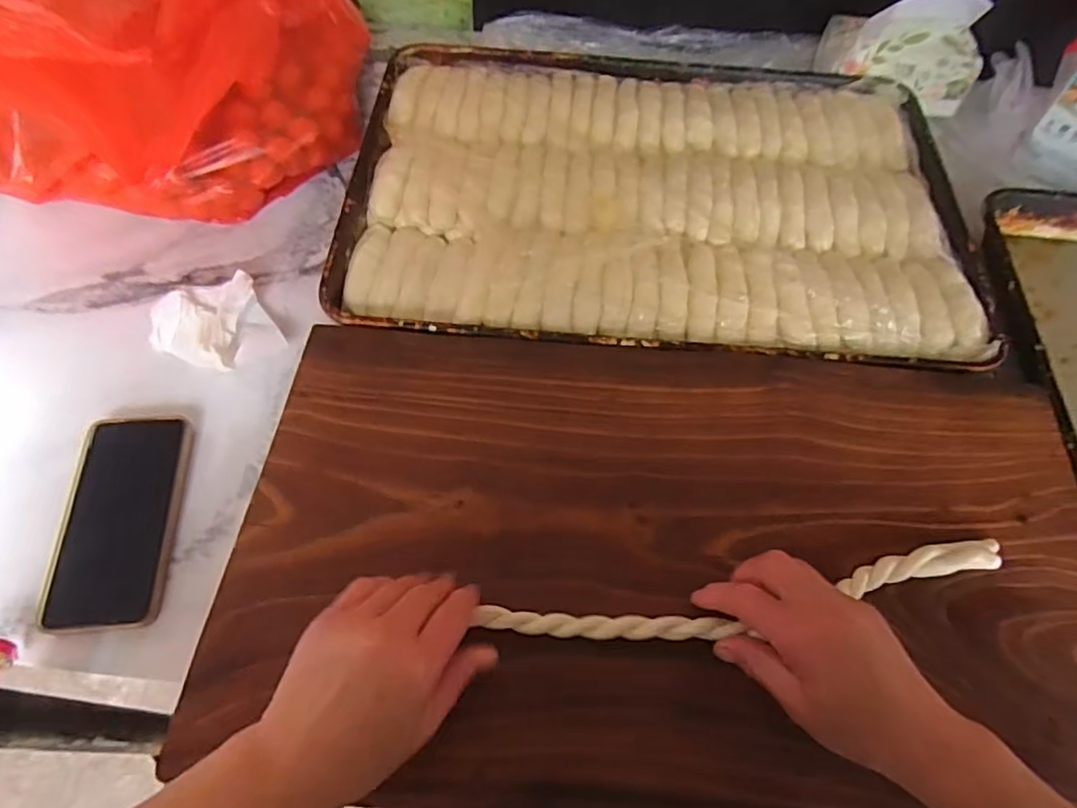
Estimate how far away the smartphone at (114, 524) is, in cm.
46.0
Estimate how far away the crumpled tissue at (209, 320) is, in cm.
54.0
